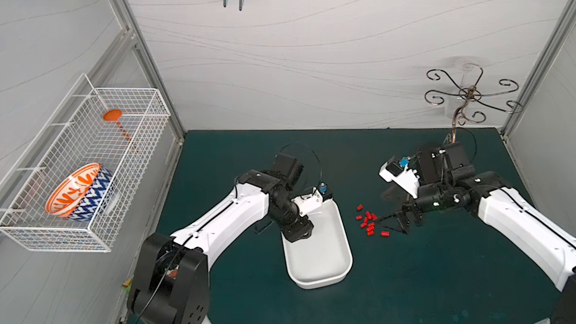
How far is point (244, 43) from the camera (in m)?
1.002
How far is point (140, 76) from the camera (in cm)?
102.4
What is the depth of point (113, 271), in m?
0.891
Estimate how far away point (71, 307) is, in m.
0.762
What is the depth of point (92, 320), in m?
0.802
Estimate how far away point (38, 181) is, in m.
0.627
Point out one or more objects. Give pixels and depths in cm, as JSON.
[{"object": "blue white patterned bowl", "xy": [95, 201], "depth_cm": 59.7}, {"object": "orange ball on stick", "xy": [112, 115], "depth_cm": 81.2}, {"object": "orange white patterned bowl", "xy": [80, 198], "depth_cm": 58.3}, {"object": "copper wire jewelry stand", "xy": [470, 97], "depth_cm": 87.9}, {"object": "white wire basket", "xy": [74, 188], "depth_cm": 66.2}]
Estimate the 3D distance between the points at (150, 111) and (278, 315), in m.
0.558
